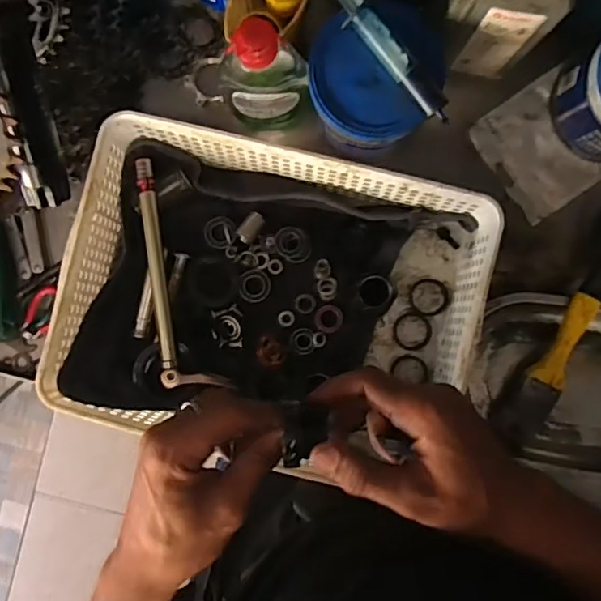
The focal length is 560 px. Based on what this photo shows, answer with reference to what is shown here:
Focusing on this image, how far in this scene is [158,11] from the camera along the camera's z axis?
1.690 feet

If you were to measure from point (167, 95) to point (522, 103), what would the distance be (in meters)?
0.331

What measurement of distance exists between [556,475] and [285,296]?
28.9cm

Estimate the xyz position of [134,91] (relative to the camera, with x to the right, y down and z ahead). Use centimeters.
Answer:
(-15.3, -19.3, 51.7)

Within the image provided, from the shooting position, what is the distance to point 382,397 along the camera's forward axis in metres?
0.339

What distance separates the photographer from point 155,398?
0.491 meters

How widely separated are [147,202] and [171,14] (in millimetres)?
182

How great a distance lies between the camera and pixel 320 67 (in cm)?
43.7

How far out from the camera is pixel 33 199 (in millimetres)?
335

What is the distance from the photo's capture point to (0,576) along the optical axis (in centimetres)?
135.9

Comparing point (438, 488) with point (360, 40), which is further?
point (360, 40)

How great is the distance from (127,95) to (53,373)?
0.259m

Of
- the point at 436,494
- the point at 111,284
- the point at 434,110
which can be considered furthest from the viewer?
the point at 111,284

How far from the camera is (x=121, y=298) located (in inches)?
19.79

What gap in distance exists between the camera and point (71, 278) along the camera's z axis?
45.0 centimetres

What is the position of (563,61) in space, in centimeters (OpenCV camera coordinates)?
(23.8, -21.7, 52.1)

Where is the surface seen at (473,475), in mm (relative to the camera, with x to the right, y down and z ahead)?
(99, 100, 325)

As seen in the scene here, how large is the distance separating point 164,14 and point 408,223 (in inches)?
11.63

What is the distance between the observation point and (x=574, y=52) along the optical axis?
51.1 cm

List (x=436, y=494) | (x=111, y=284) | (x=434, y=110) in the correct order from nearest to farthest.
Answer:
1. (x=436, y=494)
2. (x=434, y=110)
3. (x=111, y=284)

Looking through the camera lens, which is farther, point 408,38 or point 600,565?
point 408,38

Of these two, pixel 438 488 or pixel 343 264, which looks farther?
pixel 343 264

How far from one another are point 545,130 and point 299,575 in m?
0.439
